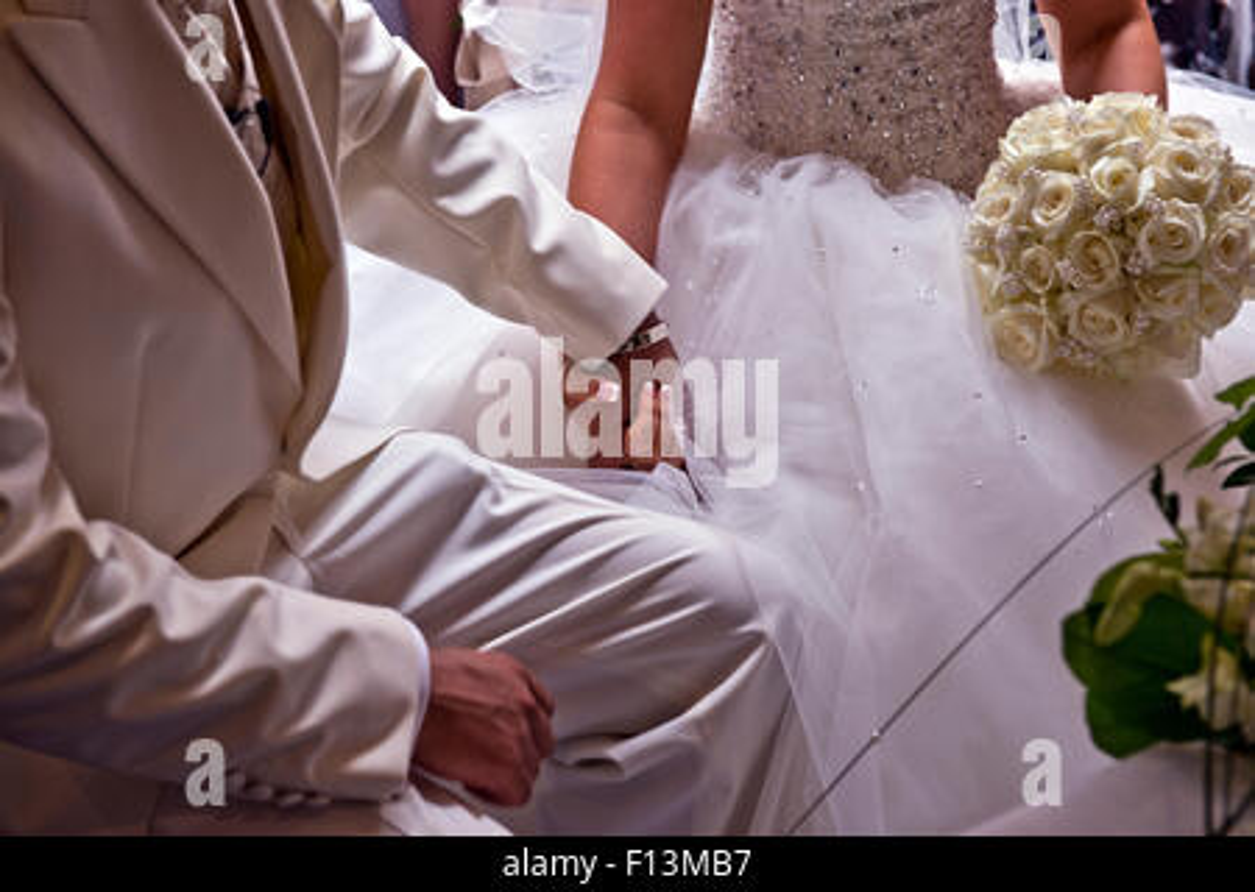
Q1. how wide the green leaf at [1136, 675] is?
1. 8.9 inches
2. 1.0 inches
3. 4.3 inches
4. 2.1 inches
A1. 3

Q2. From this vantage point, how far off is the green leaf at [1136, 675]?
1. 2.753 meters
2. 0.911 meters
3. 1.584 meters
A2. 3

